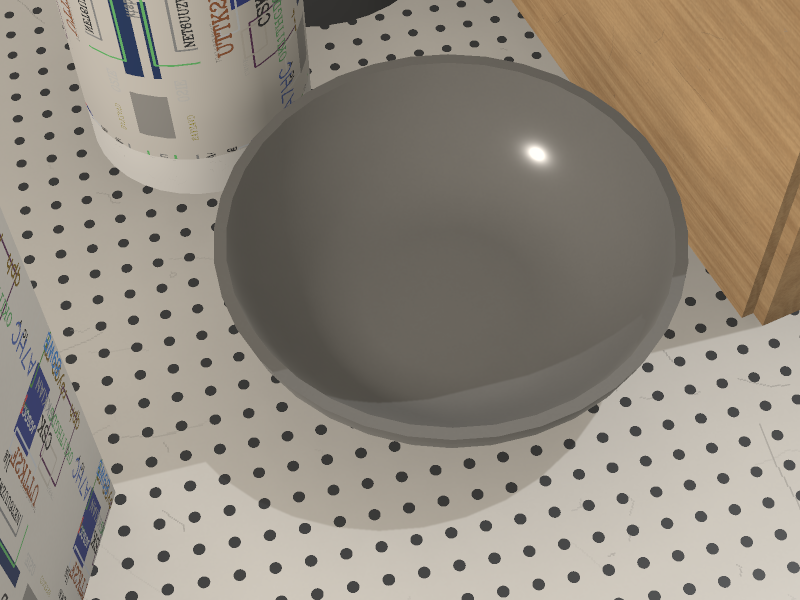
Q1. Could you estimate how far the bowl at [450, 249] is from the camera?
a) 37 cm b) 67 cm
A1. a

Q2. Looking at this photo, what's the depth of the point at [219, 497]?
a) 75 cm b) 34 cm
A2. b

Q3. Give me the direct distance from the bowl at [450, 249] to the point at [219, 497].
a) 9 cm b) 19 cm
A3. a

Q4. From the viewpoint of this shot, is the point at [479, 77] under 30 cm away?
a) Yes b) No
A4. b

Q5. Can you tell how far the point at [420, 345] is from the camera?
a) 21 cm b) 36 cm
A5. b

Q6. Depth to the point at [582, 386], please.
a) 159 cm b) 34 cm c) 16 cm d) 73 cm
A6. b

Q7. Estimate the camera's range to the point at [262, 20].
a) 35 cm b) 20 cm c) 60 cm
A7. a

